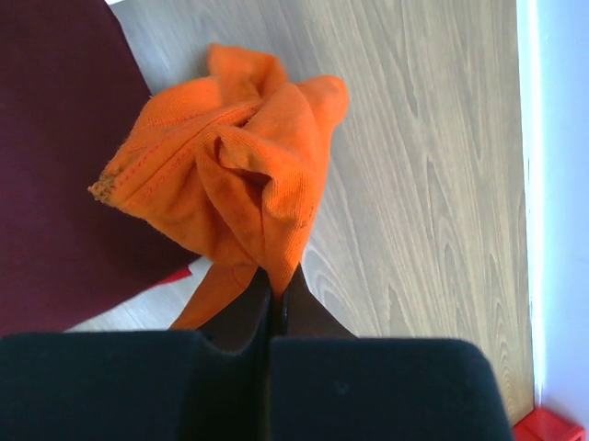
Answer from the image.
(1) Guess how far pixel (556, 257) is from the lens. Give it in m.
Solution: roughly 0.532m
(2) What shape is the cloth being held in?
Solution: It is an irregular, crumpled bunch with folds that narrows where the gripper pinches it.
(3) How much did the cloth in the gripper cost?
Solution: I can't tell from the photo what the cloth cost.
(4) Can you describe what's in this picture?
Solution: A dark gripper is pinching a bunched-up orange cloth over a grayish-brown wood-grain surface, with a dark maroon item on the left and a bit of something red in the bottom right corner.
